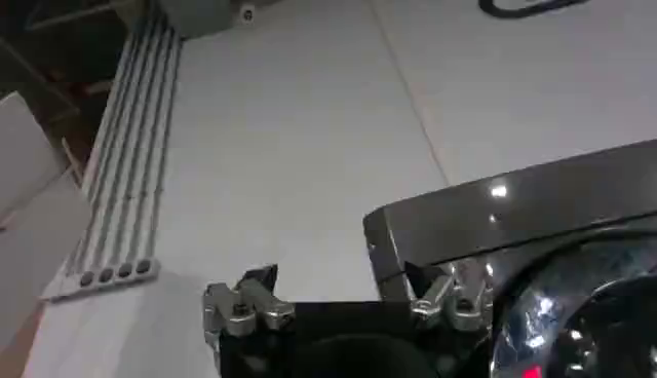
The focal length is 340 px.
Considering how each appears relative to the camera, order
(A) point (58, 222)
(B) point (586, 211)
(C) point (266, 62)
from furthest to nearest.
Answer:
(C) point (266, 62), (A) point (58, 222), (B) point (586, 211)

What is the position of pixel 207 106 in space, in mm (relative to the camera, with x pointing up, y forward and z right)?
(571, 2217, -798)

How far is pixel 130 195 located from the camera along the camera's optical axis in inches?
75.07

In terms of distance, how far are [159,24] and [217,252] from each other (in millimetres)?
2340

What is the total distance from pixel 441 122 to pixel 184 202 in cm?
144.4

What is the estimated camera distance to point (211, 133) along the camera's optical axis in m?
2.075

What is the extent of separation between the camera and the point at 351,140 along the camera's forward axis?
1.851m

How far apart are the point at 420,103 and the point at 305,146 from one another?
694mm

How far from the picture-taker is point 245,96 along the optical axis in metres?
2.208

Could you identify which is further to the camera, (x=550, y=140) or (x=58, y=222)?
(x=550, y=140)

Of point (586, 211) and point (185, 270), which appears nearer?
point (586, 211)

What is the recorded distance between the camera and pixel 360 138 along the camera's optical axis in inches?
72.78

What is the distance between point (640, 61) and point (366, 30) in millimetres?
1571

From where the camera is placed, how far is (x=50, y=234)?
1.163m

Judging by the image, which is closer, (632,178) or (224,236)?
(632,178)

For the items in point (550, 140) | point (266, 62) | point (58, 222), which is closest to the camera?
point (58, 222)

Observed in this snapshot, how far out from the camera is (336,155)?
1.811 metres

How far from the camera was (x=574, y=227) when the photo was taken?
0.559m

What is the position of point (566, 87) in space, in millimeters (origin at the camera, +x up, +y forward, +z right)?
(564, 1795, 1264)

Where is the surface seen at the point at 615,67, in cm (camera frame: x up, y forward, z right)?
(67.8, 181.2, 153.9)

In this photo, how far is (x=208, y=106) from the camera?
2.215 meters

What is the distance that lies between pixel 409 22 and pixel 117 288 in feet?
7.809

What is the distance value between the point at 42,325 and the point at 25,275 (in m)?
0.684
